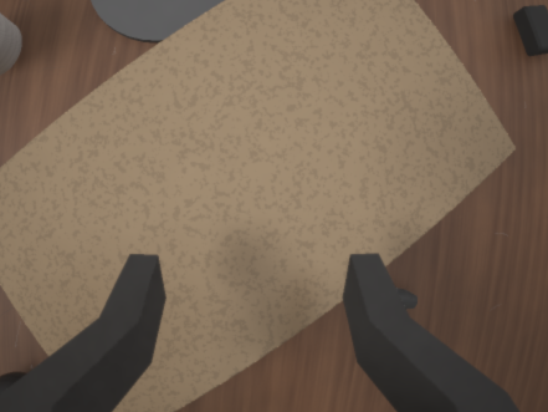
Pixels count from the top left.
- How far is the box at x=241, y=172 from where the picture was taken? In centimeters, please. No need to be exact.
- ~17 cm
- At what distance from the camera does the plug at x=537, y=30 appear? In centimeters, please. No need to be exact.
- ~20 cm
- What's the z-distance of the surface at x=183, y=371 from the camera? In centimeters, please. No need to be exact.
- ~17 cm
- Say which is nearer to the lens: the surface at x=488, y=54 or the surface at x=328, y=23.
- the surface at x=328, y=23
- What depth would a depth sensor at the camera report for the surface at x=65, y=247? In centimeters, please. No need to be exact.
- ~16 cm
